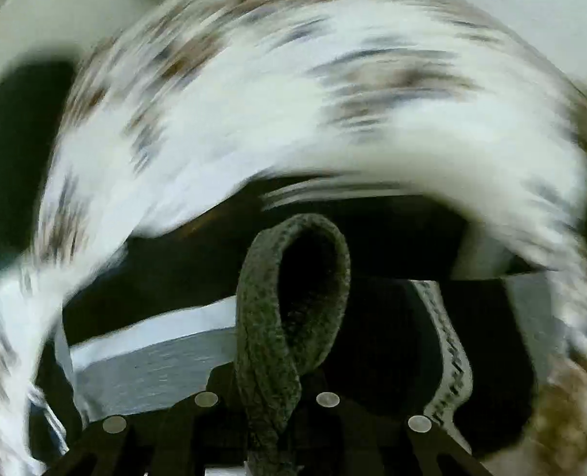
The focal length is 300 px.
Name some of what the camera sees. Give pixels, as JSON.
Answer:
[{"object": "grey knit band", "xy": [291, 284]}]

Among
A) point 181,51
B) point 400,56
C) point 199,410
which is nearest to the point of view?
point 199,410

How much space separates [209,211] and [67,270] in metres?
0.197

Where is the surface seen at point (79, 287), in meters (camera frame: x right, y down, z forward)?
(-0.226, 0.049, 0.252)

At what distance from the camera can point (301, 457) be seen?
0.203ft

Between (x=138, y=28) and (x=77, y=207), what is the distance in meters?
0.487

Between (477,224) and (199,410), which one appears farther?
(477,224)

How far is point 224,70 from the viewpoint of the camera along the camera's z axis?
32.2cm

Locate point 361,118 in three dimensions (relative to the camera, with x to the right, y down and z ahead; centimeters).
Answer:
(6.2, -10.8, 24.9)

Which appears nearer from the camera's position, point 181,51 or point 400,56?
point 400,56

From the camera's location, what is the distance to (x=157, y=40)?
41.6cm

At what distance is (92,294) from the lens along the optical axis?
241 mm

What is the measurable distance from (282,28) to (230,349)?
0.396 m

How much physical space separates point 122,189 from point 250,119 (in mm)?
161

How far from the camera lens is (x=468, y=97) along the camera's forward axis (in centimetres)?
23.2

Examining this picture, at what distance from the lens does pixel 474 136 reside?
0.219 meters

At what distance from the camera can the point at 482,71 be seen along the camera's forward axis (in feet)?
0.780

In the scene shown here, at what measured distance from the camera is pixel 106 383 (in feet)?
0.659
